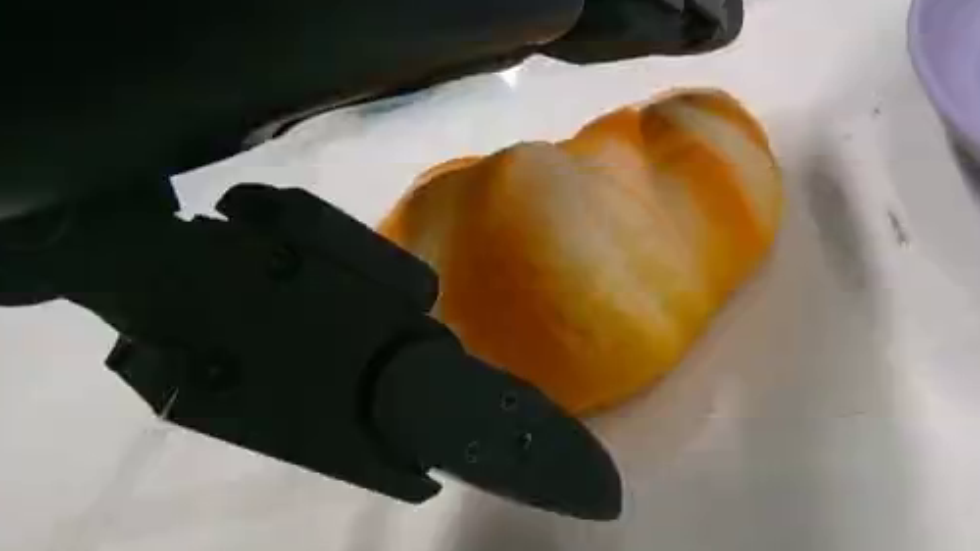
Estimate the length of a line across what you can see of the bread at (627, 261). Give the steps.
Real size ~ 5.2 cm
Opposite edges: (547, 142), (688, 352)
Size in pixels = sqrt((688 - 547)**2 + (352 - 142)**2) = 253 px
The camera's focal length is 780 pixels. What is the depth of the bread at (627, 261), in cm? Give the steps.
Depth = focal length * real size / size in pixels = 780 * 5.2 / 253 = 16.0 cm
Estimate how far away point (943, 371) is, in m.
0.146
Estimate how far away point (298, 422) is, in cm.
8.5
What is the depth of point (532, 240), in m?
0.145
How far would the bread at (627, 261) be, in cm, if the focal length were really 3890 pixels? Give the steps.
Depth = focal length * real size / size in pixels = 3890 * 5.2 / 253 = 80.0 cm
